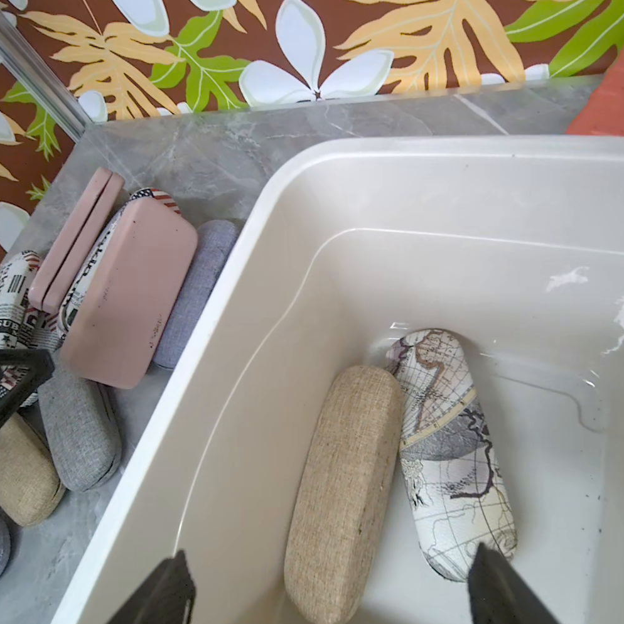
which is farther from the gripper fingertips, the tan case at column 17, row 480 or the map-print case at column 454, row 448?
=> tan case
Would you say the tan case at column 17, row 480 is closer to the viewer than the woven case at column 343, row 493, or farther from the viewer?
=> farther
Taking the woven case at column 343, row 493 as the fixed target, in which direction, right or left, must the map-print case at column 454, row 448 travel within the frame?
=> left
